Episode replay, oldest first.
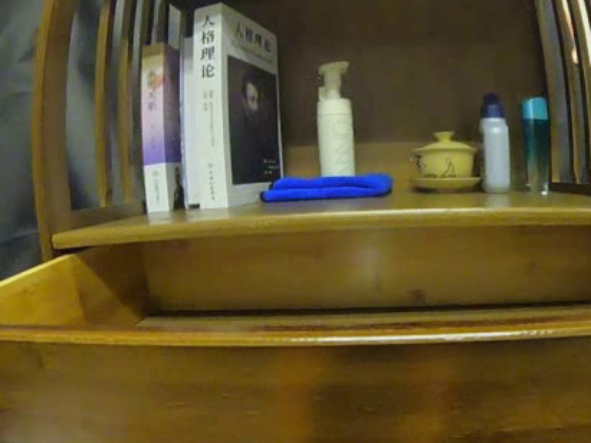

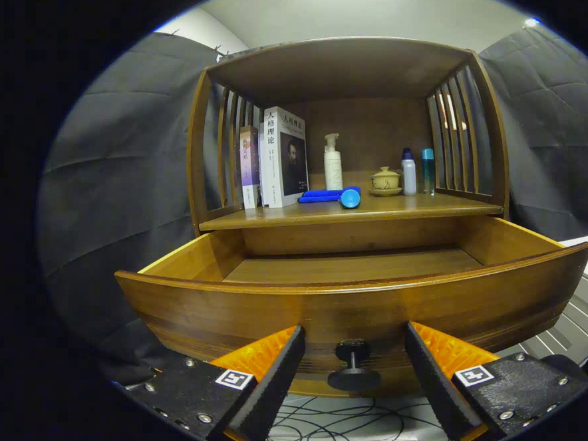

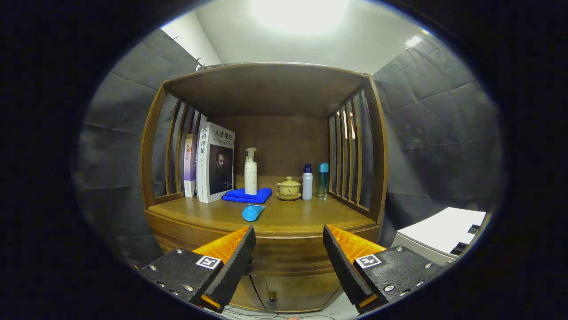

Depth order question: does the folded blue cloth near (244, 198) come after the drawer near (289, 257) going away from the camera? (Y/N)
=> Y
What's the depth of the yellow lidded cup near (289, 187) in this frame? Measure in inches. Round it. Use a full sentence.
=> The estimated depth of the yellow lidded cup near (289, 187) from the camera is 18 in.
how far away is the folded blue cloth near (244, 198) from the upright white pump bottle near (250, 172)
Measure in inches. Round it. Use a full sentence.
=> The upright white pump bottle near (250, 172) and the folded blue cloth near (244, 198) are 4 in apart.
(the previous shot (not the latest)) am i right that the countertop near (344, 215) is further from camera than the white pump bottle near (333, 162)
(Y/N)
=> N
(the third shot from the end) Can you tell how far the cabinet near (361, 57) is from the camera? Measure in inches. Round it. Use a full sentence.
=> The range from the camera to the cabinet near (361, 57) is 26 in.
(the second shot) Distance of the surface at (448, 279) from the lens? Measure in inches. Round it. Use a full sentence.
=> In camera coordinates, the surface at (448, 279) has a depth of 4 in.
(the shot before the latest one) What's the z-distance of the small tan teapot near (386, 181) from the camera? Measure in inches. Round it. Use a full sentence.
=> From where the picture was taken, the small tan teapot near (386, 181) is about 19 in away.
